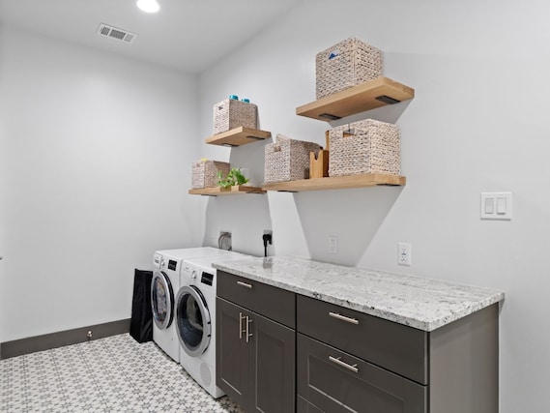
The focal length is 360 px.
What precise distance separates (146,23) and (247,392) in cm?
279

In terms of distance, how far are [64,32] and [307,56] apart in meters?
2.11

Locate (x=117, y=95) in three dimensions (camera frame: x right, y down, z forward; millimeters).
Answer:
(-1522, -1073, 3405)

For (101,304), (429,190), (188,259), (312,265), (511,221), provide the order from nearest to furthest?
(511,221) → (429,190) → (312,265) → (188,259) → (101,304)

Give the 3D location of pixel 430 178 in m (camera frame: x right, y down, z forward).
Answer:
(0.79, -0.14, 1.85)

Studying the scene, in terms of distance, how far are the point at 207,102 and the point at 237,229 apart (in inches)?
57.6

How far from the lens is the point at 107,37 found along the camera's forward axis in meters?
3.06

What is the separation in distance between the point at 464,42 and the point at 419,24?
282 mm

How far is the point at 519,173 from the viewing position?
1554 mm

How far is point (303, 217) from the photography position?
2.58m

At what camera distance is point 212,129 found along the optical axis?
12.1 feet

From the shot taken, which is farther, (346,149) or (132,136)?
(132,136)

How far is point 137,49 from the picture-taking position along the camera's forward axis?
3309 millimetres

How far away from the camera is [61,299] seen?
309 centimetres

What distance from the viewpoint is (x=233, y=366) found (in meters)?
2.10

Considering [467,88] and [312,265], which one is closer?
[467,88]

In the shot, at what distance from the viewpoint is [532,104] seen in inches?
60.0

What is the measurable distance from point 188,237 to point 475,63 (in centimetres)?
303

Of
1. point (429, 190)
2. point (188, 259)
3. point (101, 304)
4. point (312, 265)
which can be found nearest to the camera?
point (429, 190)

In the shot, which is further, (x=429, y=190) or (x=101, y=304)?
(x=101, y=304)

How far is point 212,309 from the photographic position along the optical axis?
7.53 feet

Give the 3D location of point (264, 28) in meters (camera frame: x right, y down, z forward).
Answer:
(-0.09, -1.47, 2.96)

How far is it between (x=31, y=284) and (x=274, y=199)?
2.16 meters
